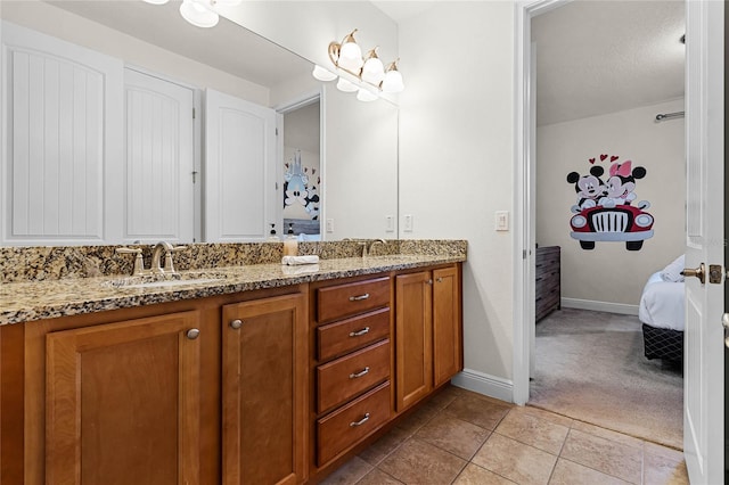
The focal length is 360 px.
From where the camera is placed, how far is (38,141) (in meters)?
1.15

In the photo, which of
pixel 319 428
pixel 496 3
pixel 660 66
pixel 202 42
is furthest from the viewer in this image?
pixel 660 66

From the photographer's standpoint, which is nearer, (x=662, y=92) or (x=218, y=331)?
(x=218, y=331)

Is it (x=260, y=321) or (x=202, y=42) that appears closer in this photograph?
(x=260, y=321)

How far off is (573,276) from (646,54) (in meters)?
2.73

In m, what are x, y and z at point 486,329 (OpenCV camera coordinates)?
(0.77, 0.55, 2.24)

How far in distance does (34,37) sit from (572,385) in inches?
125

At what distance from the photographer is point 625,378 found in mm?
2461

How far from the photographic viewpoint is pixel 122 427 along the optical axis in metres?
0.85

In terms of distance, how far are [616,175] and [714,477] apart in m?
4.31

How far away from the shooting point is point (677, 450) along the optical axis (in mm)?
1649

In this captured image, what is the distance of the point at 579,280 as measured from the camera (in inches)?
188

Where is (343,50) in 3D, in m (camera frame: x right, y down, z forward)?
(-0.13, -1.19, 2.20)

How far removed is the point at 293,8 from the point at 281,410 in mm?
2030

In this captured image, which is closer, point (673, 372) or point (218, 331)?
point (218, 331)

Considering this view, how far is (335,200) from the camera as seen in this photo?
2.29 m

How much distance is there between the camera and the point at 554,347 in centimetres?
315

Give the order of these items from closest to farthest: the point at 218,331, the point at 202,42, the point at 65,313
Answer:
the point at 65,313 < the point at 218,331 < the point at 202,42

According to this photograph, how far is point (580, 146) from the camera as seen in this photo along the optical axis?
4.64 metres

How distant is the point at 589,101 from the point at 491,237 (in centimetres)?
309

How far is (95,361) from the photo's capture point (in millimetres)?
810

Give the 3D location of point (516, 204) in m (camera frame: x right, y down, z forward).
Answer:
(0.90, -0.23, 2.11)

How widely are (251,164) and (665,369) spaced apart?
317cm
